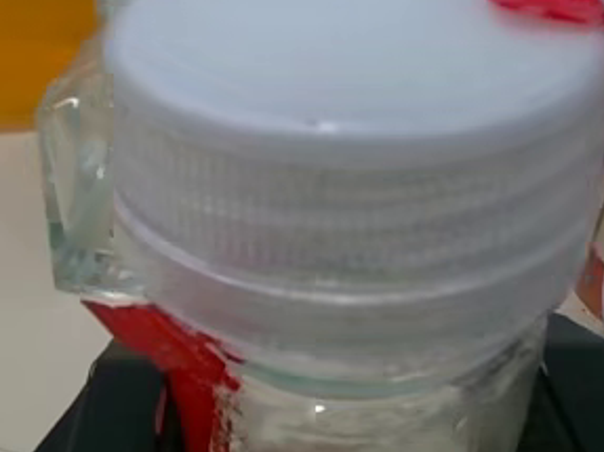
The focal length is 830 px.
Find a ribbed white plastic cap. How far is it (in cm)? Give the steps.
Position in the image: (278, 74)
Edges: (114, 144), (602, 166)
Size in pixels = √((602 - 114)² + (166 - 144)²) = 488 px
Physical size ≈ 3.6 cm
Depth = focal length · physical size / size in pixels = 830 · 3.6 / 488 = 6.1 cm
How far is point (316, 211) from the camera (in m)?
0.054
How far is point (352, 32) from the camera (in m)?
0.064
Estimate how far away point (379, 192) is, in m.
0.053
